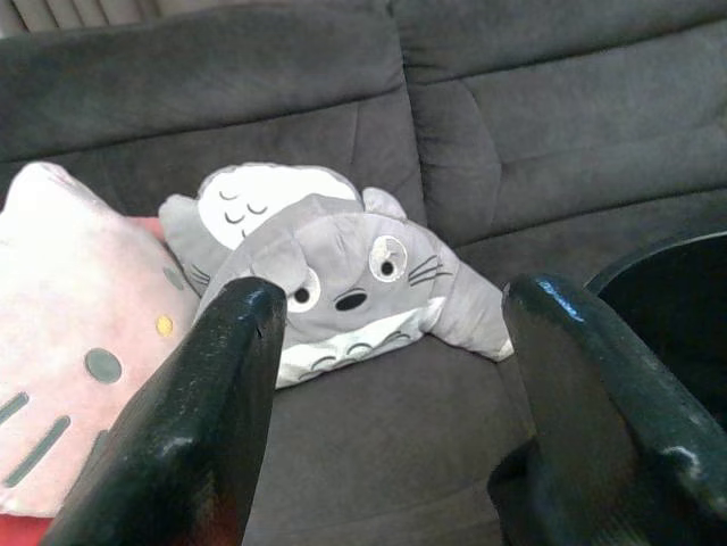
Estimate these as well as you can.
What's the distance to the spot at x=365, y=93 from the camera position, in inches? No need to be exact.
about 33 in
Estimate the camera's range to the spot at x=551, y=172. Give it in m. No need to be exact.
about 0.84 m
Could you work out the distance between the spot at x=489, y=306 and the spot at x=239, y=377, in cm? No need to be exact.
about 59 cm
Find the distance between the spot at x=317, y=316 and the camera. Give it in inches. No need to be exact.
about 22 in
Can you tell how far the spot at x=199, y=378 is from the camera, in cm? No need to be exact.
about 6 cm
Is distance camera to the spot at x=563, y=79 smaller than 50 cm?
no
